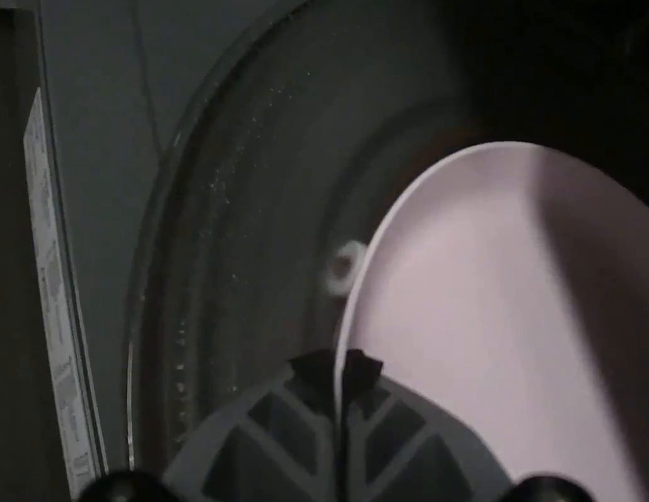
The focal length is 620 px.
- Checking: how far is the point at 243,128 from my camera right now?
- roughly 15.7 centimetres
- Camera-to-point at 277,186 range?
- roughly 15.7 centimetres
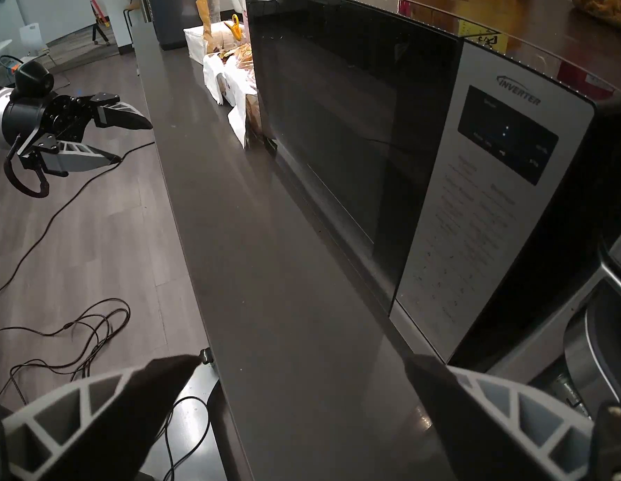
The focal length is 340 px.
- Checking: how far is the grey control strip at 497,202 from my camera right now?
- roughly 19.8 centimetres
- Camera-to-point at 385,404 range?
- roughly 33.1 centimetres
